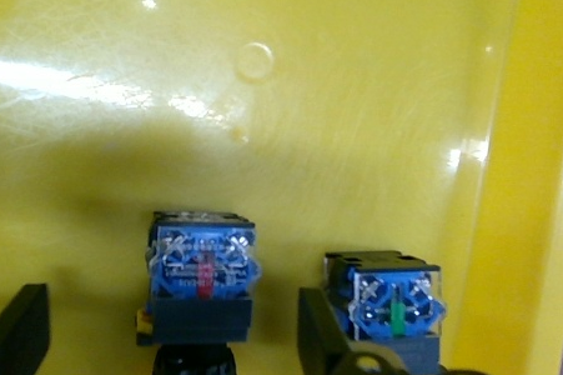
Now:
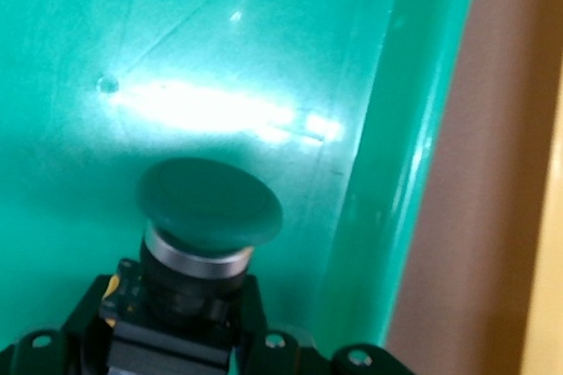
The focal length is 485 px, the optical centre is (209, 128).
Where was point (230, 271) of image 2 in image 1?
moved
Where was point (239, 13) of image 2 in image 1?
out of view
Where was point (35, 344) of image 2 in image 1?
on the gripper
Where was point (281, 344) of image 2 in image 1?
on the gripper
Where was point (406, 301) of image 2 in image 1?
out of view
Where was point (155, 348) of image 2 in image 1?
moved
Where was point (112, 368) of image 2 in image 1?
moved
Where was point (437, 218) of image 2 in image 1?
out of view
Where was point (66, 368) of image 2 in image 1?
on the gripper
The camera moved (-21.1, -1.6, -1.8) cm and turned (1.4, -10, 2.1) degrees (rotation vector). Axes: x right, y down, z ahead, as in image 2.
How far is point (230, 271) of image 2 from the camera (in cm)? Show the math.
Match in image 1: it moved, so can't triangulate
Estimated depth ≈ 12.7 cm
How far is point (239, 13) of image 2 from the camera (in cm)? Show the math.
Match in image 1: out of view, so can't triangulate
Estimated depth ≈ 20.1 cm
